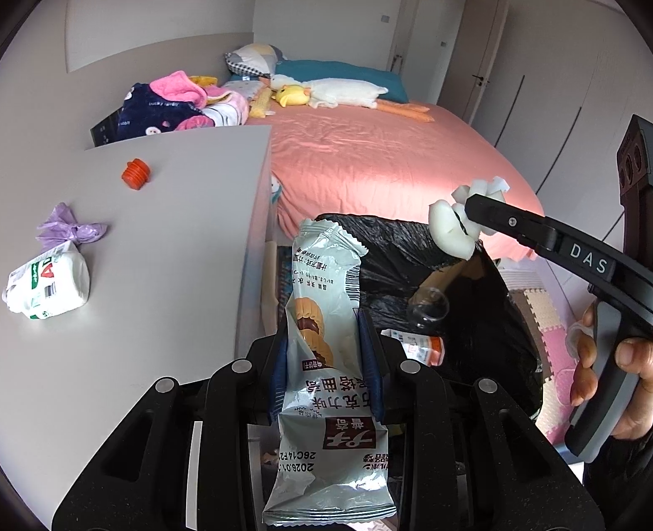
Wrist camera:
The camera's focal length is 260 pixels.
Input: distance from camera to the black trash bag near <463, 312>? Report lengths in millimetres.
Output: Around 452 mm.
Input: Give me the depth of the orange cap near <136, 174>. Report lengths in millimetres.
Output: Around 258 mm.
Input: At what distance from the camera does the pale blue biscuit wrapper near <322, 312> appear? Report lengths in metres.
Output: Around 0.110 m.
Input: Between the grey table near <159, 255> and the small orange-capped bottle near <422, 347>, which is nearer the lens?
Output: The grey table.
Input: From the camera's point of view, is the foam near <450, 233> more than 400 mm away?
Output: No.
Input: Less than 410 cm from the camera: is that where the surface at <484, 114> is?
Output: Yes.
